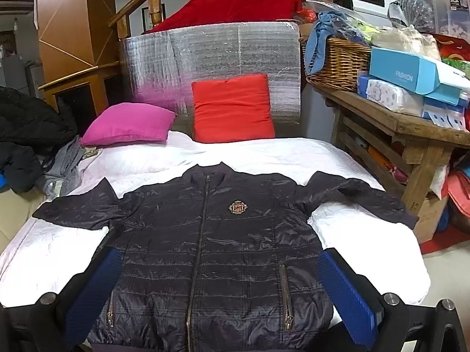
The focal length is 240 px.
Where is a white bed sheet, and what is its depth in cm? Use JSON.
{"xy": [43, 255], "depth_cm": 52.4}
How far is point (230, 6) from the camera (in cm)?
101.7
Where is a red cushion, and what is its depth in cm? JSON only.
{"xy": [231, 109], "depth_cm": 115.6}
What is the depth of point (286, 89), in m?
1.214
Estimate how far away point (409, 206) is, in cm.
65.5
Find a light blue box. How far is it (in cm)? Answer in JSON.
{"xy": [404, 66], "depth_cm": 47.3}
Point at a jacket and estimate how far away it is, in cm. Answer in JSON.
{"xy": [218, 291], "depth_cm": 40.3}
